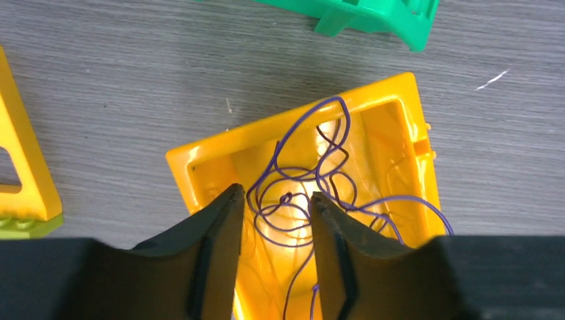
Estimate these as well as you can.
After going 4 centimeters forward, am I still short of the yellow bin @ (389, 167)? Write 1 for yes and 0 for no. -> 0
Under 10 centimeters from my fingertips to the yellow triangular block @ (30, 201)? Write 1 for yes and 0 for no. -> 0
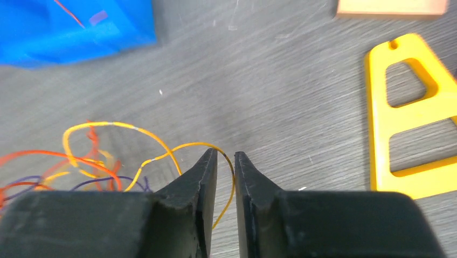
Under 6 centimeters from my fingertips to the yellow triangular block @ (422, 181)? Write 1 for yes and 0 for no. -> 0
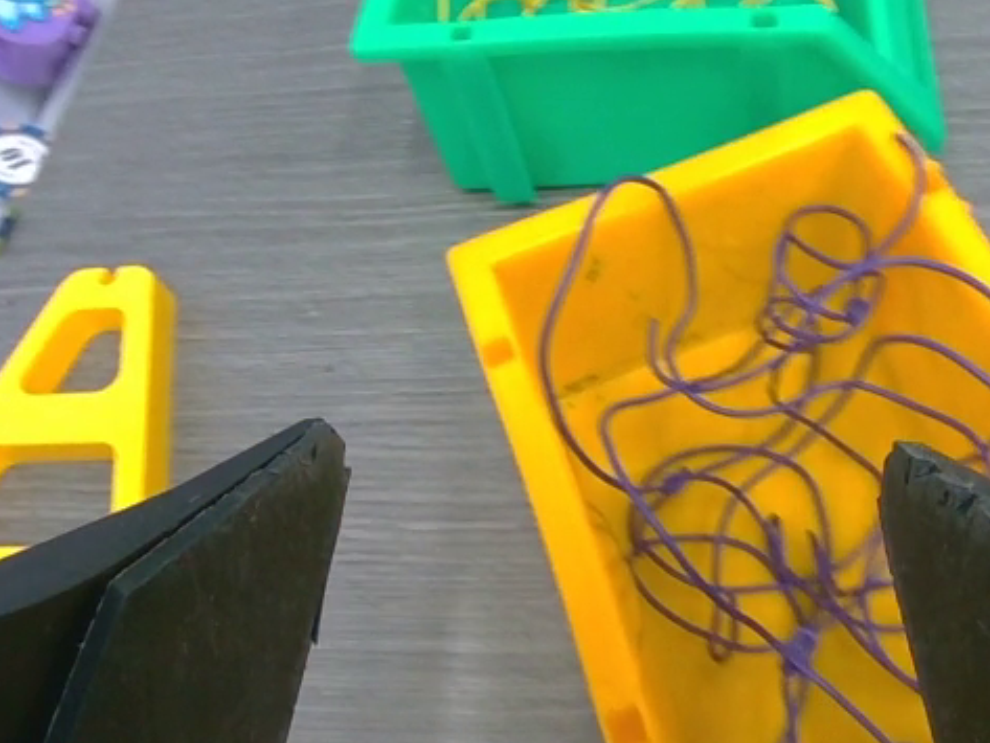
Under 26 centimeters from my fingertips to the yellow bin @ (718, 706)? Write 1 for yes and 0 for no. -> 1
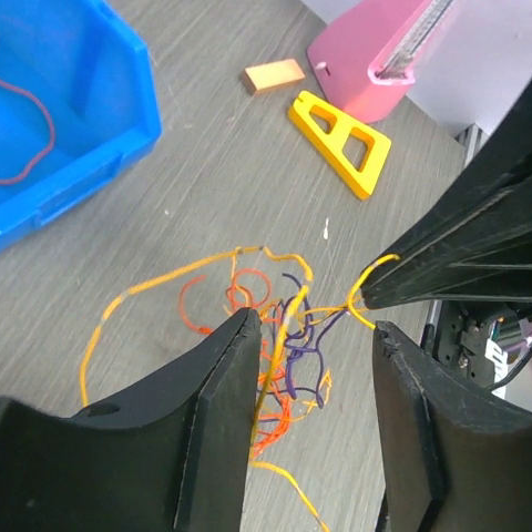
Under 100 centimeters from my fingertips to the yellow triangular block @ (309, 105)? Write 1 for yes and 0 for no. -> 1
